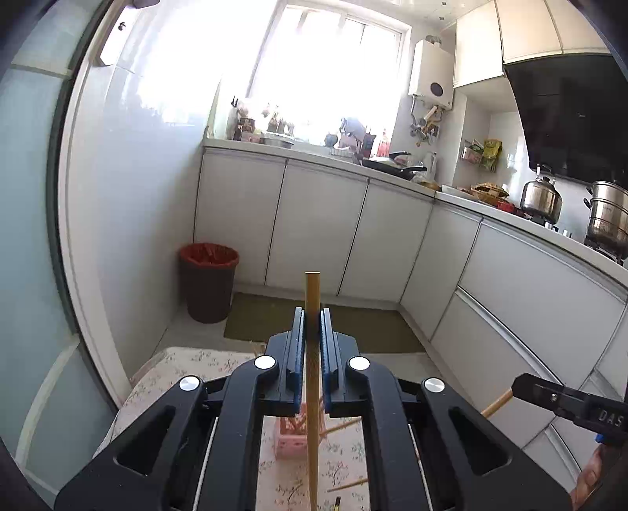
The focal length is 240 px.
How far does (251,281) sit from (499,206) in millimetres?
1436

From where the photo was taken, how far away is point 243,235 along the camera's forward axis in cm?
113.3

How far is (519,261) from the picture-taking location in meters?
0.620

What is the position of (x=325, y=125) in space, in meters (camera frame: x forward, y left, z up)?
(1.532, -0.080, 0.923)

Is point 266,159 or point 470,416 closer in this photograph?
point 470,416

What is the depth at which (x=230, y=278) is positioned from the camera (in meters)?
0.977

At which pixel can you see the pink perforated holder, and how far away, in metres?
[291, 436], 0.284 metres

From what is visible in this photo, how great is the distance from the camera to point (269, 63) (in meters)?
1.339

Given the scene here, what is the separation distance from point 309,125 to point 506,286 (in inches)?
59.63

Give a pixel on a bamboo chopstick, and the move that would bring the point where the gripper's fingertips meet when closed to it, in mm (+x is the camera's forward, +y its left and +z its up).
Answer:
[313,377], offset (-12, 0, -30)

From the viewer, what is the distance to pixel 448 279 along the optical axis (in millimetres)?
1002

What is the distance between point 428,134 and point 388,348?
1.539 m

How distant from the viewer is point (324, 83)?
1.440 metres

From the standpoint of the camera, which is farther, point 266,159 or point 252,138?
point 252,138

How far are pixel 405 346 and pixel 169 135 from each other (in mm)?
1360

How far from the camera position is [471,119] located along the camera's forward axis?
1233 millimetres

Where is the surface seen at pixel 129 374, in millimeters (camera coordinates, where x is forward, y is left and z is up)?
(519, 572, -361)

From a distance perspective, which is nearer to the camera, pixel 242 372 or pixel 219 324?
pixel 242 372

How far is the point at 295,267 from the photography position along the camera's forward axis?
4.038 ft
